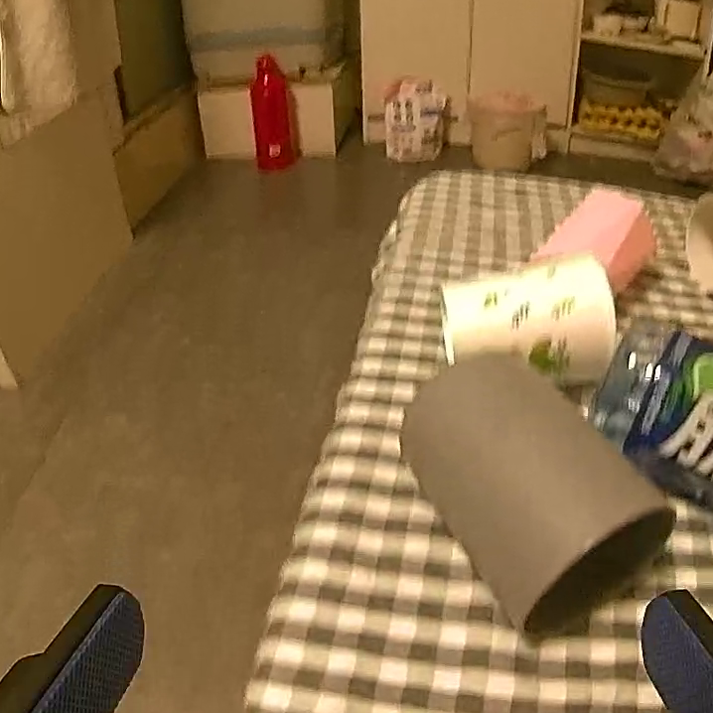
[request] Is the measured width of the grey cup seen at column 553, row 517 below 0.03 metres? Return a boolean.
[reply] false
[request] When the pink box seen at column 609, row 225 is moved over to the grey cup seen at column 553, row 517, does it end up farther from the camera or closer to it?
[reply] closer
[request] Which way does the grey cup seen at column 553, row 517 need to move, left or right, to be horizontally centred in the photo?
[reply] left
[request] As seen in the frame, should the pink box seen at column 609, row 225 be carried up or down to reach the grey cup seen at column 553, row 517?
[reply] down
